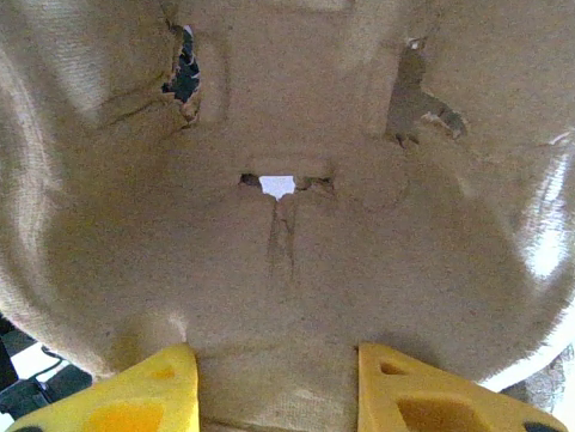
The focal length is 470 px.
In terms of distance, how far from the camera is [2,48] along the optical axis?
0.064m

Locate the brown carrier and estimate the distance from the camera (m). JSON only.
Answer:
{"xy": [277, 90], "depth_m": 0.097}

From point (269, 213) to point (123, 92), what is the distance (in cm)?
3.9

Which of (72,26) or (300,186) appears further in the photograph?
(300,186)

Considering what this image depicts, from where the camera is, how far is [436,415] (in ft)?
0.241

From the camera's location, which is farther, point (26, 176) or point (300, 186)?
point (300, 186)

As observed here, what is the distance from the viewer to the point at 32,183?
73mm

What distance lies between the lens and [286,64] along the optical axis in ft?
0.308

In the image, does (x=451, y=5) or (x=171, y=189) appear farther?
(x=171, y=189)

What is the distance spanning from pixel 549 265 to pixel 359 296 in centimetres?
3.3

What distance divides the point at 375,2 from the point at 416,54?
1.4 centimetres

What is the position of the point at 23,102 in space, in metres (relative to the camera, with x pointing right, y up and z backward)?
(-0.039, 0.017, -0.068)

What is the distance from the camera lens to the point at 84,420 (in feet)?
0.218

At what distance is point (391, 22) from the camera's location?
8.6 centimetres

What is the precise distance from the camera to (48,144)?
0.237 feet

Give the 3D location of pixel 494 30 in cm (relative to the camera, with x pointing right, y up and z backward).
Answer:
(3.3, 3.0, -7.5)

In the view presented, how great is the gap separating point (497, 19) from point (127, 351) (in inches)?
3.35

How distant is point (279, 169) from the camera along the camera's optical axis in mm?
104
